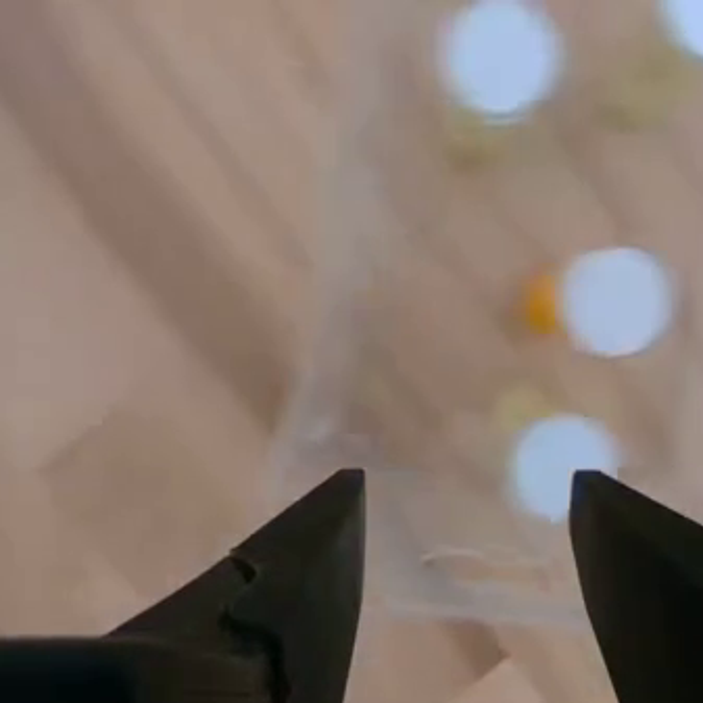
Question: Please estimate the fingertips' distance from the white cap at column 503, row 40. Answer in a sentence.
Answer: Measured at the fingertips, my distance to the white cap at column 503, row 40 is 10.7 centimetres.

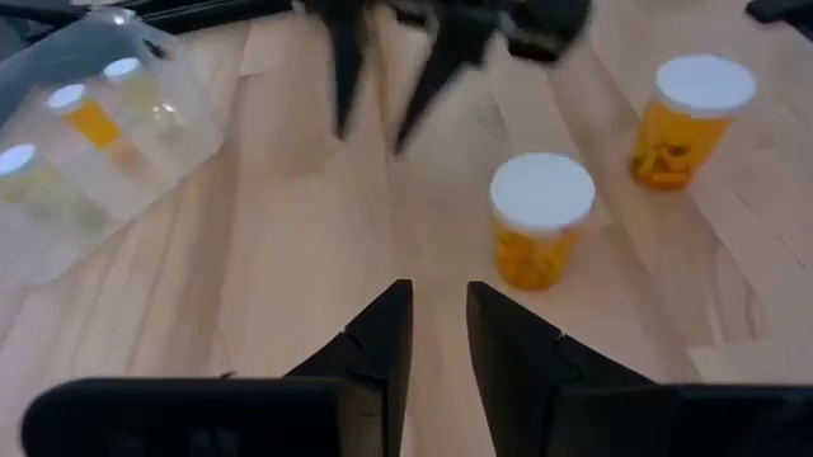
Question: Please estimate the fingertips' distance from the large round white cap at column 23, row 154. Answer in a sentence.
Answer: Measured at the fingertips, my distance to the large round white cap at column 23, row 154 is 30.9 centimetres.

